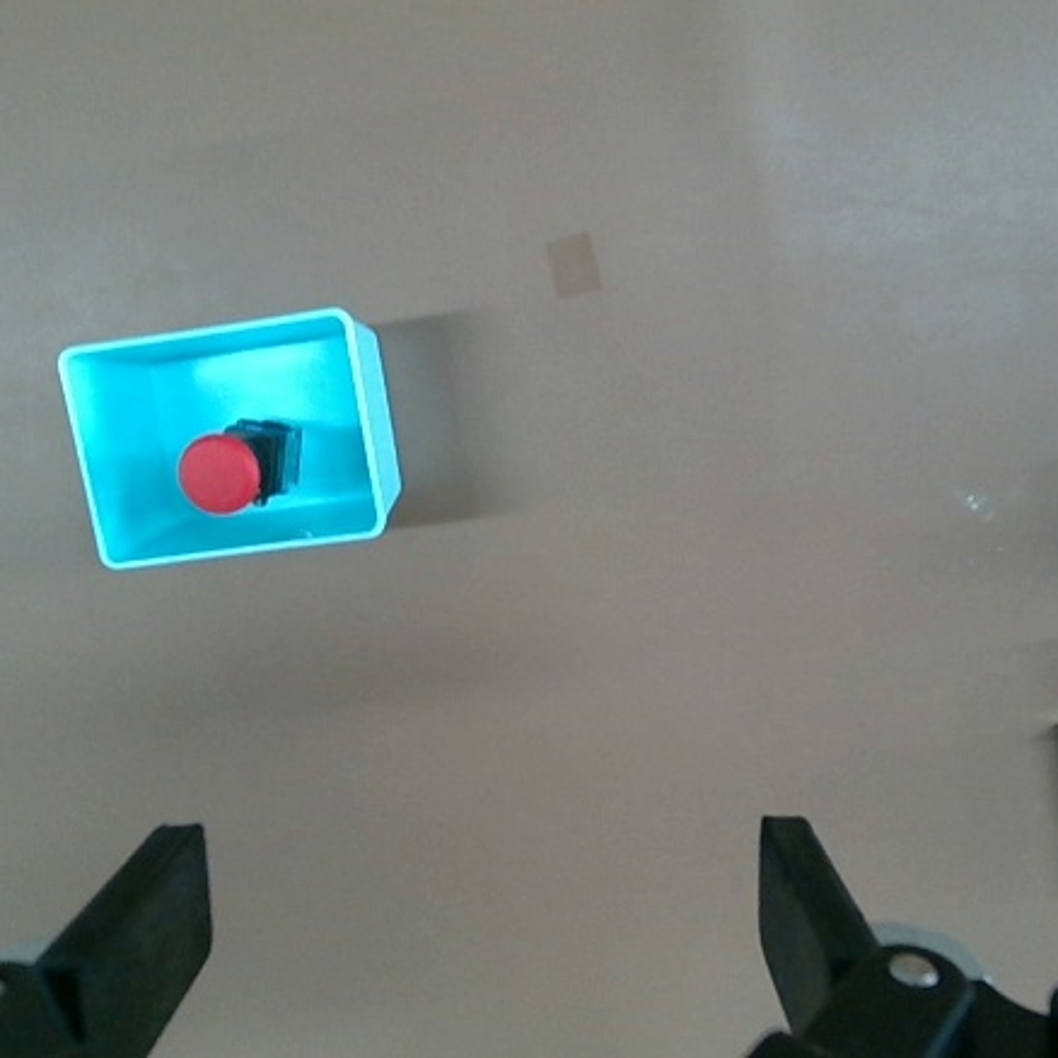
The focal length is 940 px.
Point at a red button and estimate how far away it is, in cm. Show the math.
Position in the image: (221, 472)
Edge pixels: (179, 473), (262, 473)
Size in pixels = 262 - 179 = 83 px
Physical size ≈ 3.9 cm
Distance = focal length · physical size / size in pixels = 940 · 3.9 / 83 = 44.2 cm
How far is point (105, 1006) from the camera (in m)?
0.12
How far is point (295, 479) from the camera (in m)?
0.51
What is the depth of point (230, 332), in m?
0.45
